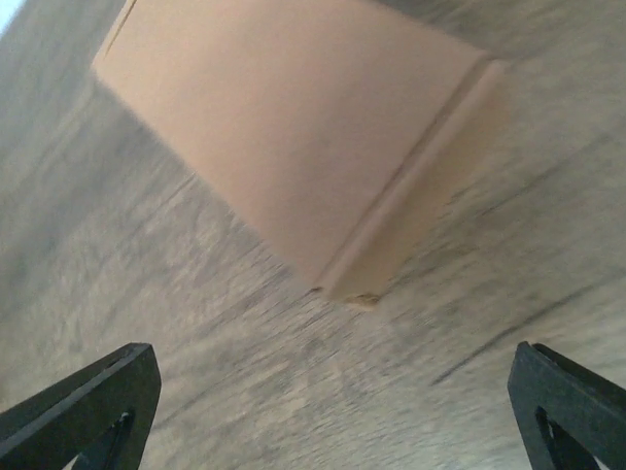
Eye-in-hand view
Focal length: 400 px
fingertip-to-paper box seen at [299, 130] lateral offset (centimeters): left: 1.3
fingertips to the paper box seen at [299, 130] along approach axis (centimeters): 7.1
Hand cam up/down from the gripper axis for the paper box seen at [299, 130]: up
